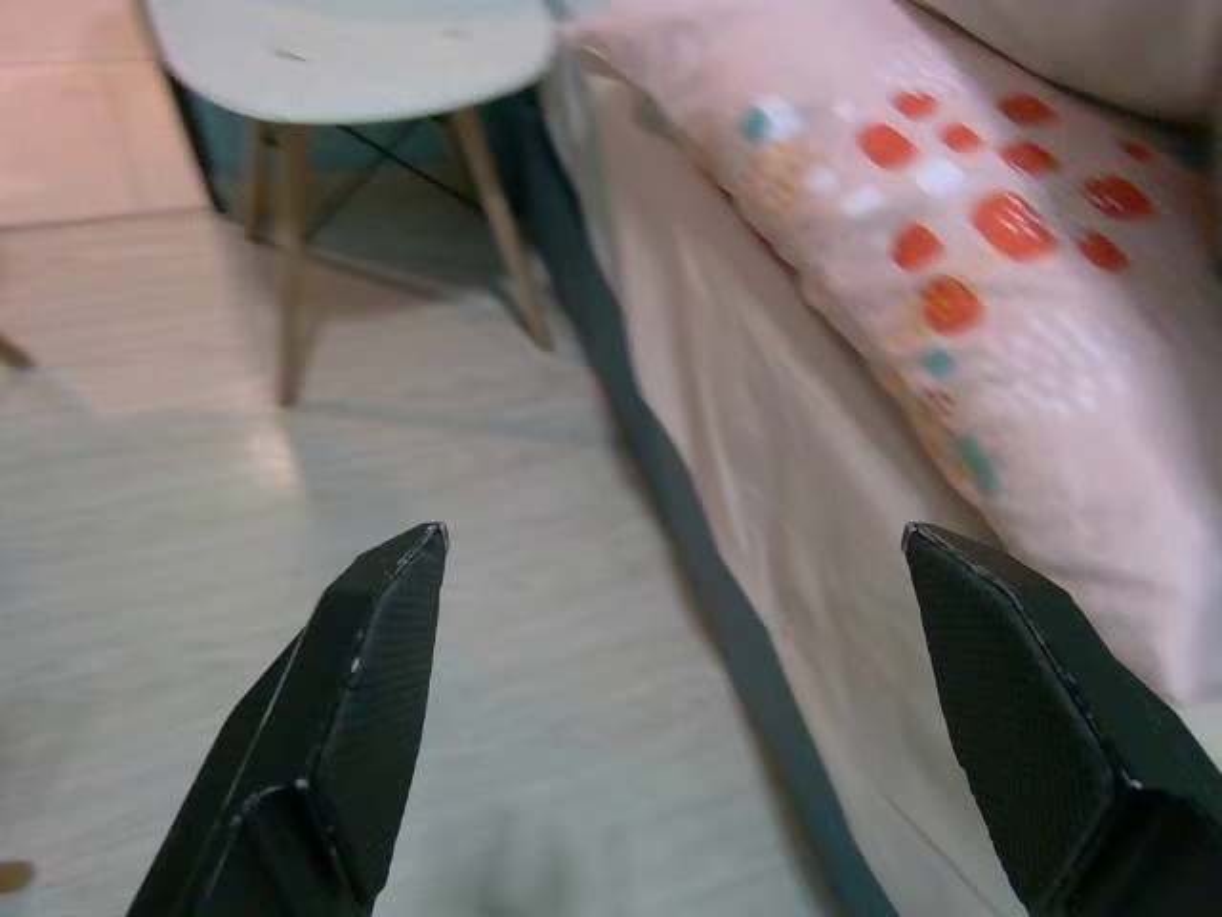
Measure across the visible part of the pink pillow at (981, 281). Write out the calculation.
Actual span ≈ 18.5 cm
Endpoints: (876, 373), (1144, 140)
Span in the image = √((1144 − 876)² + (373 − 140)²) = 355 px
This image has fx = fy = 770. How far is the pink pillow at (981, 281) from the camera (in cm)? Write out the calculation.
Depth = focal length × actual span / span in the image = 770 × 18.5 / 355 = 40.1 cm
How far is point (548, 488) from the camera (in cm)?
90.9
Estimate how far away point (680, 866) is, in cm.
74.1
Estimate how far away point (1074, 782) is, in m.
0.07
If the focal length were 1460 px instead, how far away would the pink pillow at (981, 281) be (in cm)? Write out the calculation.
Depth = focal length × actual span / span in the image = 1460 × 18.5 / 355 = 76.1 cm
